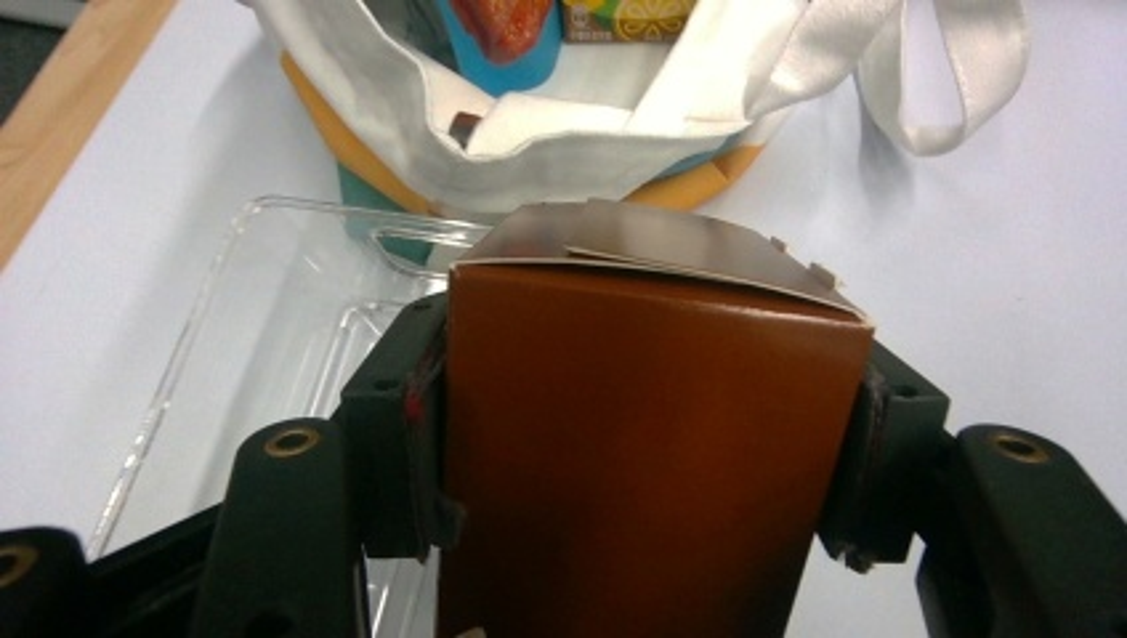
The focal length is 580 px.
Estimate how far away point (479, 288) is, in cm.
7.3
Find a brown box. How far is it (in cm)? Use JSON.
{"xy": [660, 352], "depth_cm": 7.4}
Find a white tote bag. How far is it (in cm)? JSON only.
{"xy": [639, 107], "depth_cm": 21.3}
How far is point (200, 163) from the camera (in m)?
0.287
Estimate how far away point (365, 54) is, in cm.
16.5
